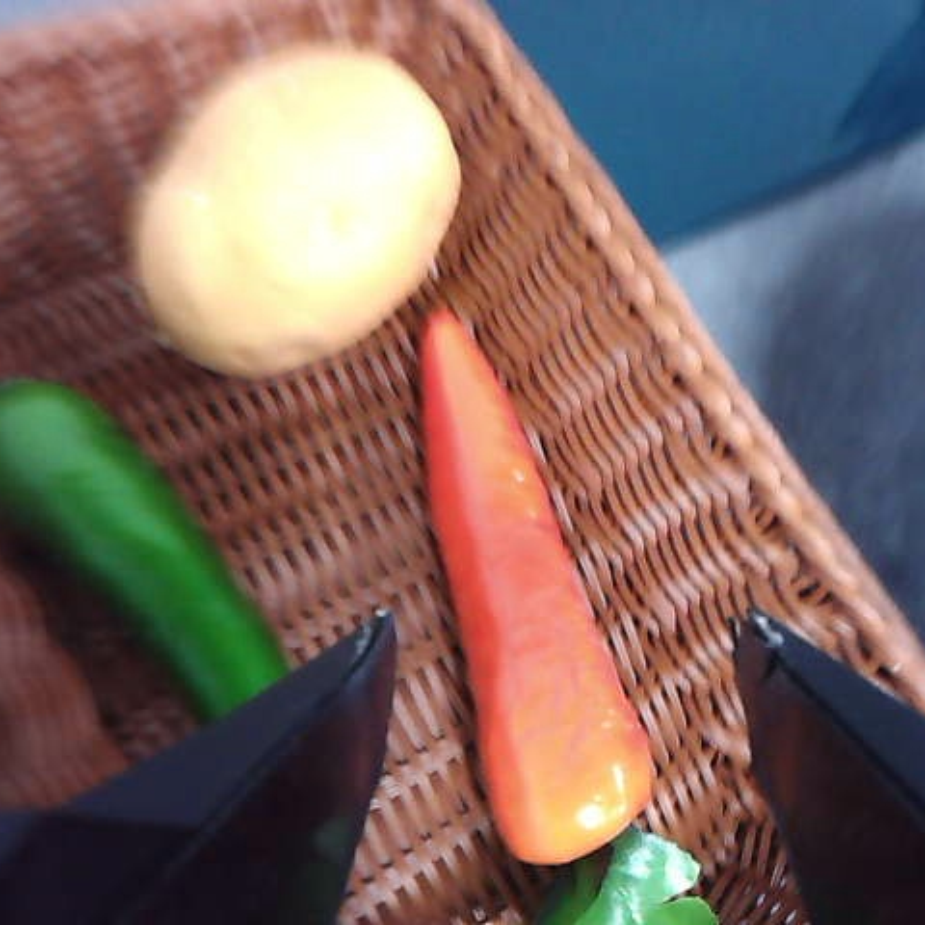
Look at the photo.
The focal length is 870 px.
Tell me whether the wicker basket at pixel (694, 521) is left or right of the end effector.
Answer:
right
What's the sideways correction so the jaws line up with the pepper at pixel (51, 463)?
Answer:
left 0.115 meters
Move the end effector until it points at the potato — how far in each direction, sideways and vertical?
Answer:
left 0.063 meters and up 0.056 meters
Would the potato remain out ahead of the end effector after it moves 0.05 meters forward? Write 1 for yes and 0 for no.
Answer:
1
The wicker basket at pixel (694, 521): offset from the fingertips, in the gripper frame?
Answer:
right 0.033 meters, down 0.023 meters and forward 0.096 meters
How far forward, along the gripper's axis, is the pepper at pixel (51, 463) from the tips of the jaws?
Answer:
0.069 meters
